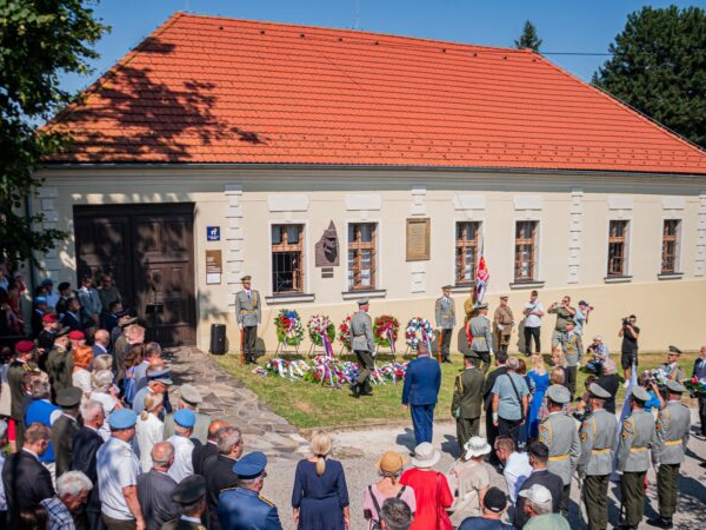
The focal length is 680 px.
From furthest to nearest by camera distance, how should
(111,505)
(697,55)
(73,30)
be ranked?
(697,55) → (73,30) → (111,505)

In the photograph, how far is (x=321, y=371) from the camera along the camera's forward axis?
13.6 metres

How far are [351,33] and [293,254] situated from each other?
26.1 feet

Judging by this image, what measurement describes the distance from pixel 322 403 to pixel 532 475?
20.7ft

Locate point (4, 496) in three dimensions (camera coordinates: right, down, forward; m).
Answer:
(-2.89, 1.92, 5.64)

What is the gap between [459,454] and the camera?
418 inches

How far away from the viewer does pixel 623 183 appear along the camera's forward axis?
20810mm

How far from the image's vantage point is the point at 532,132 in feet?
66.7

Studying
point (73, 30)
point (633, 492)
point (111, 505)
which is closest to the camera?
point (111, 505)

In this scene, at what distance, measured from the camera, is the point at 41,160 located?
40.9 feet

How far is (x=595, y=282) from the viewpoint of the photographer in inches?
818

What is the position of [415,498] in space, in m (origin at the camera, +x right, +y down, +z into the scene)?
(0.55, 2.06, 6.01)

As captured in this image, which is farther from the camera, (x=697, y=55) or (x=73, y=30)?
(x=697, y=55)

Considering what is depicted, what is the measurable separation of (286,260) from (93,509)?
35.4 feet

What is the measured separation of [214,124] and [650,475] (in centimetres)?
1156

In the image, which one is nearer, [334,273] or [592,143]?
[334,273]

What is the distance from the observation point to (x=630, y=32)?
110 ft

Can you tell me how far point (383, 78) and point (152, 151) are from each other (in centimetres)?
787

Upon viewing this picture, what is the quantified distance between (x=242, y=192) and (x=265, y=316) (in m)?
2.91

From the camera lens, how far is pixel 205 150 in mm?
15200

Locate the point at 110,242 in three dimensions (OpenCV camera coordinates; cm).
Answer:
(-515, -49, 1444)

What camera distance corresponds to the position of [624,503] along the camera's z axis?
8582 millimetres
